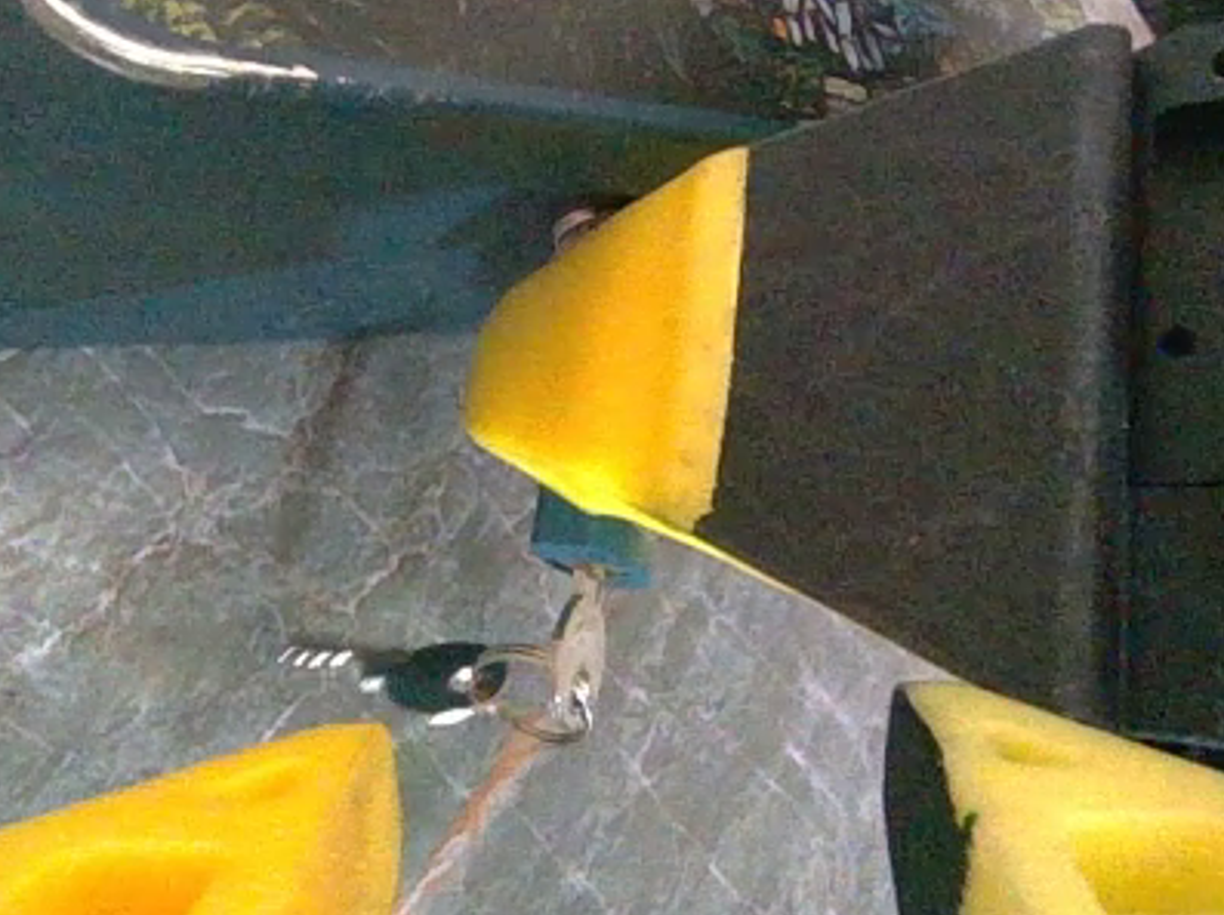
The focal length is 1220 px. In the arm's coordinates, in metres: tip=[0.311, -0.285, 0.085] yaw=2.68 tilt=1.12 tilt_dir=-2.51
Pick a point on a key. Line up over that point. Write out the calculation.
Key: pixel (408, 673)
Where the gripper would land: (220, 806)
Gap right in the picture ~ 0.022 m
Gap up in the picture ~ 0.017 m
Picture right, in the arm's axes = (cos(yaw), sin(yaw)) = (cos(2.68), sin(2.68)) = (-0.895, 0.445)
Picture up, in the arm's axes = (-sin(yaw), cos(yaw)) = (-0.445, -0.895)
Move = gap right * picture right + gap up * picture up = 0.022 * (-0.895, 0.445) + 0.017 * (-0.445, -0.895) = (-0.027, -0.005) m
Goal = tip + move = (0.311, -0.285) + (-0.027, -0.005) = (0.284, -0.290) m
Length of the move = sqrt((-0.027)**2 + (-0.005)**2) = 0.027 m
Lined up to begin with (within 0.02 m)? 0.027 >= 0.02, so no
